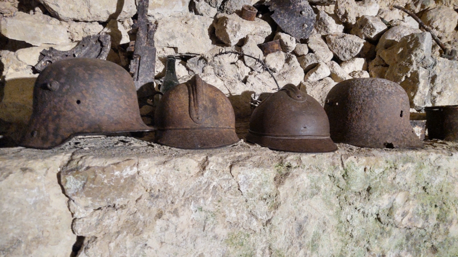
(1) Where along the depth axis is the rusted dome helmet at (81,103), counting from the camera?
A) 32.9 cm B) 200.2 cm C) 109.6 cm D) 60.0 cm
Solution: D
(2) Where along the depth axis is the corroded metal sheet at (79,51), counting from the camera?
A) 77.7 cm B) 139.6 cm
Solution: A
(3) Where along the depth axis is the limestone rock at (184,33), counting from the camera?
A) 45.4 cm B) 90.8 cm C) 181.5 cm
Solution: B
